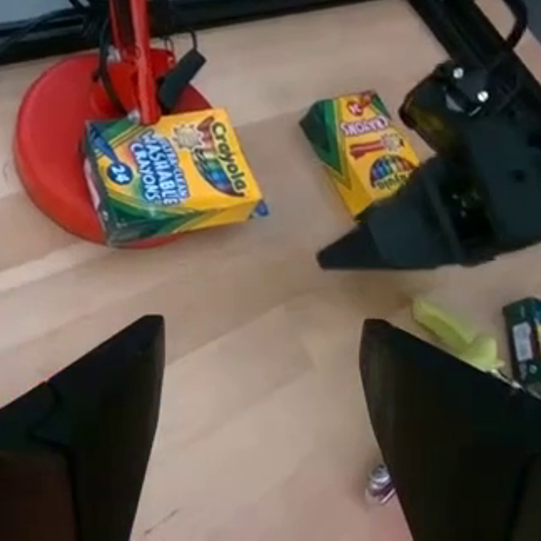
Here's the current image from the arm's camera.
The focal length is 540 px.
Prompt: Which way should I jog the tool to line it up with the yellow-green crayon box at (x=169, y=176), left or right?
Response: Left

